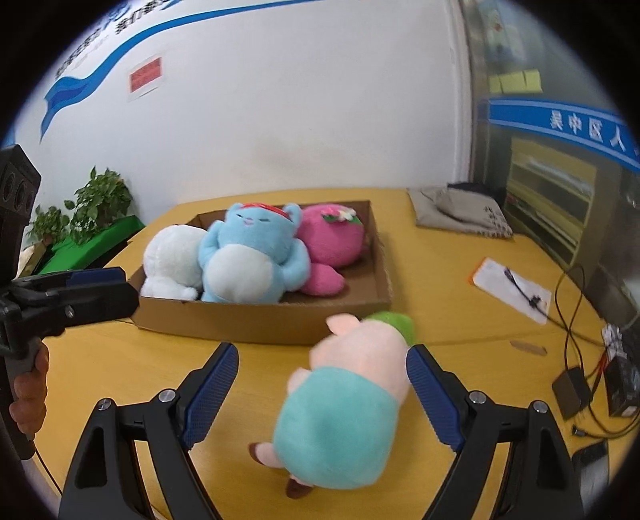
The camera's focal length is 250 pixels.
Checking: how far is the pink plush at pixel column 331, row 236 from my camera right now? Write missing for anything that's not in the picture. I'd say 39.6 centimeters.
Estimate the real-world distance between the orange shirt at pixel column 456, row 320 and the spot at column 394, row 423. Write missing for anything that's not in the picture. missing
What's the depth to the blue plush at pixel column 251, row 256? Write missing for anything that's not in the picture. About 32.0 centimeters from the camera.
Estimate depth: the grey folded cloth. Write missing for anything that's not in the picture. Looks like 60.5 centimeters.
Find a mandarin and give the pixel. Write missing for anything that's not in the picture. missing
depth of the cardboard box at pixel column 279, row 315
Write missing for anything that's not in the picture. Around 28.3 centimeters.
